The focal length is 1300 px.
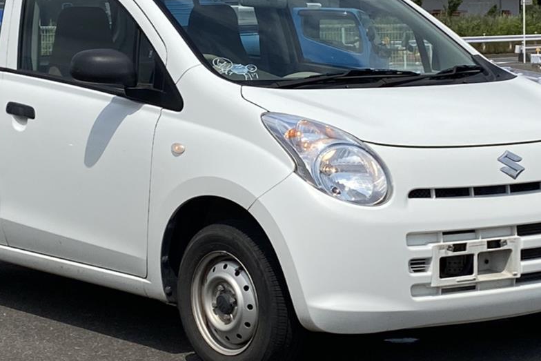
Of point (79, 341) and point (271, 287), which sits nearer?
point (271, 287)

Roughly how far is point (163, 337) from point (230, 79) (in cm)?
138

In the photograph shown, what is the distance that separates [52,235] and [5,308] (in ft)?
3.04

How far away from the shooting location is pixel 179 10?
18.8 feet

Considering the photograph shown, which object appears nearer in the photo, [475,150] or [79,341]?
[475,150]

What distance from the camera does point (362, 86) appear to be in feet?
18.0

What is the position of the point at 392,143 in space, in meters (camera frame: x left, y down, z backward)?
(-0.46, -0.14, -4.90)

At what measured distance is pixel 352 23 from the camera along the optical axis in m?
6.15

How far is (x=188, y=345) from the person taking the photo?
5.87m

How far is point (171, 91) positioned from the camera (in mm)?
5468

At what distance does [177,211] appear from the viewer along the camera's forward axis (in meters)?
5.36

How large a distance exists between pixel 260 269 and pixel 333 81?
3.24 ft

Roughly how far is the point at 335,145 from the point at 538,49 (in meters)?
34.7

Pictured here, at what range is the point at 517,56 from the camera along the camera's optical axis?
39618 millimetres

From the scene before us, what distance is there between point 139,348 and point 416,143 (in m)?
1.72

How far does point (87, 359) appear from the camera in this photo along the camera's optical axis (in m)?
5.66

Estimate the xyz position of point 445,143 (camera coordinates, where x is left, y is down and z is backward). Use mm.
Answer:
(-668, -142, -4956)

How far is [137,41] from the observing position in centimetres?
574

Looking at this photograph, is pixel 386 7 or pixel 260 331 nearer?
pixel 260 331

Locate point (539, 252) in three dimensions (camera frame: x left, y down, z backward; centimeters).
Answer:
(-105, 28, -509)

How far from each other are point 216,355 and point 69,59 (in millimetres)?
1705
